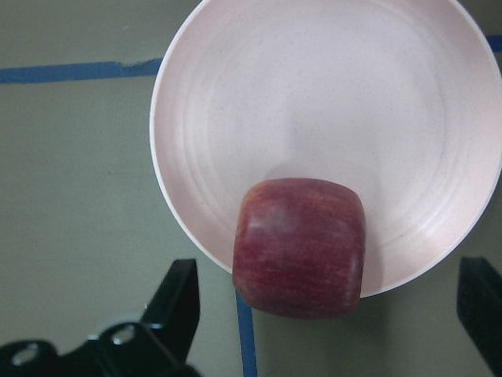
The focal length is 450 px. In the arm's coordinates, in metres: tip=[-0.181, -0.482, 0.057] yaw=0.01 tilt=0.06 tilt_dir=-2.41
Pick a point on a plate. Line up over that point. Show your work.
Plate: at (331, 65)
Where the gripper would land: (327, 225)
Offset right in the picture ≈ 0.003 m
Offset up in the picture ≈ 0.069 m
Picture right, in the arm's axes = (cos(yaw), sin(yaw)) = (cos(0.01), sin(0.01)) = (1.000, 0.010)
Picture up, in the arm's axes = (-sin(yaw), cos(yaw)) = (-0.010, 1.000)
Move = offset right × picture right + offset up × picture up = 0.003 × (1.000, 0.010) + 0.069 × (-0.010, 1.000) = (0.002, 0.069) m
Goal = tip + move = (-0.181, -0.482) + (0.002, 0.069) = (-0.179, -0.413) m
Distance to move = √(0.002² + 0.069²) = 0.069 m
Lined up before the move (within 0.02 m)? 0.069 ≥ 0.02, so no
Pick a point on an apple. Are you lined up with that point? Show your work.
Apple: at (301, 226)
Where the gripper would land: (327, 225)
Offset right in the picture ≈ -0.012 m
Offset up in the picture ≈ -0.001 m
Picture right, in the arm's axes = (cos(yaw), sin(yaw)) = (cos(0.01), sin(0.01)) = (1.000, 0.010)
Picture up, in the arm's axes = (-sin(yaw), cos(yaw)) = (-0.010, 1.000)
Move = offset right × picture right + offset up × picture up = -0.012 × (1.000, 0.010) + (-0.001) × (-0.010, 1.000) = (-0.012, -0.001) m
Goal = tip + move = (-0.181, -0.482) + (-0.012, -0.001) = (-0.193, -0.483) m
Distance to move = √((-0.012)² + (-0.001)²) = 0.012 m
Lined up (within 0.02 m)? 0.012 < 0.02, so yes
